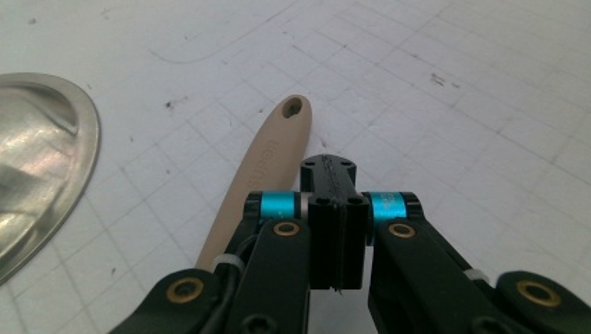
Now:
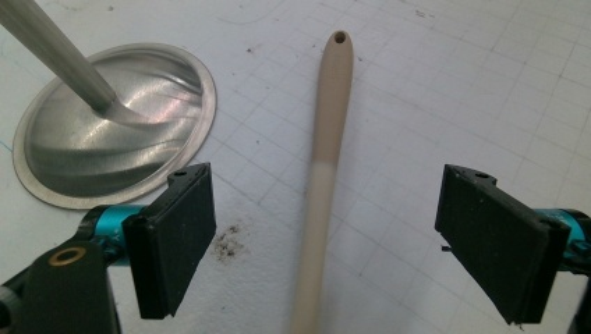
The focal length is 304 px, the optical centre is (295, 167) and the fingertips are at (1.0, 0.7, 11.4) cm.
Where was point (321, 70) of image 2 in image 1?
[248, 155]
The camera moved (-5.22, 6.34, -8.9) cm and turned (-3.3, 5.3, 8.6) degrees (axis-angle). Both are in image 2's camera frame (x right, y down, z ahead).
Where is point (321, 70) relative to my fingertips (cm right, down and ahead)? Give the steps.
Same point in image 1: (248, 155)
Lens distortion: small
With the camera's turn undone = (248, 155) rotated by (3.3, -5.3, -8.6) degrees = (216, 147)
Parallax in x = 216 - 321 = -105 px
Pixels from centre = 216 - 295 = -79 px
Depth = (focal length * move right - pixels from centre * move ahead) / parallax = (304 * (-5.22) - (-79) * (-8.9)) / (-105) = (-1586.88 - 703.1) / (-105) = -2289.98 / (-105) = 21.8 cm
Right of the camera = (x - centre x) * depth / focal length = (321 - 295) * 21.8 / 304 = 1.9 cm
Down from the camera = (y - centre y) * depth / focal length = (70 - 167) * 21.8 / 304 = -7.0 cm
Offset = (right, down, depth) - fingertips = (1.9, -7.0, 21.8) - (1.0, 0.7, 11.4) = (0.9, -7.7, 10.4) cm
Is that point where the fingertips would close? no
